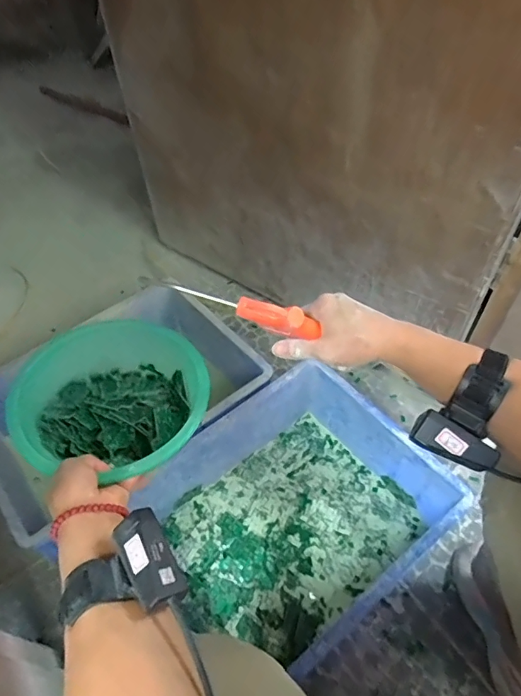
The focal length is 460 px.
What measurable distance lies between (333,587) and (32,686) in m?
0.44

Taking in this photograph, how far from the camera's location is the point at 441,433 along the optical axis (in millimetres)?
405

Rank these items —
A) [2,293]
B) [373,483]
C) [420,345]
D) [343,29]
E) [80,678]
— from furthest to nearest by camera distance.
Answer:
[2,293]
[373,483]
[343,29]
[420,345]
[80,678]

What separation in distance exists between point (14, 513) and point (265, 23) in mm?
843

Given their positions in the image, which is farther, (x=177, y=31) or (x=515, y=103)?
(x=177, y=31)

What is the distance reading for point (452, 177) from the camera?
0.67 meters

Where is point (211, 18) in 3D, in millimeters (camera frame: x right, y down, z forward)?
(-83, -554, 777)

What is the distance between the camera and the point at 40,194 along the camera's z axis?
157.1 cm

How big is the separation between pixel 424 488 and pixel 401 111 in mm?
572

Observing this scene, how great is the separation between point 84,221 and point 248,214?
73.1cm

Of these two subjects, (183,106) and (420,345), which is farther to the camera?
(183,106)

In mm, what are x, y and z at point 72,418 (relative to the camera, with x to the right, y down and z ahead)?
(-222, 83, 539)

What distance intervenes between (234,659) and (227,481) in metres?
0.48

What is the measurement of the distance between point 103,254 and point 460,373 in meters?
1.22

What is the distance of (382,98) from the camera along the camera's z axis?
2.203 ft

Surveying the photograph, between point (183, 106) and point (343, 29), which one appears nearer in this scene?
point (343, 29)

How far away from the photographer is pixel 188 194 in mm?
1095

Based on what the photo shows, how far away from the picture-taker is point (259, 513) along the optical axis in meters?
0.81

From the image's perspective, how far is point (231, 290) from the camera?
3.859 feet

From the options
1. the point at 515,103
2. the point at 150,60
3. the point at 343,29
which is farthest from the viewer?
the point at 150,60

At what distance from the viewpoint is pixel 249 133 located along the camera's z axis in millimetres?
874

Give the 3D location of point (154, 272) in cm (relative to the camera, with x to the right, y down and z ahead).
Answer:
(-29.7, -21.0, 127.8)

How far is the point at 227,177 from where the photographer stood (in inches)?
38.89
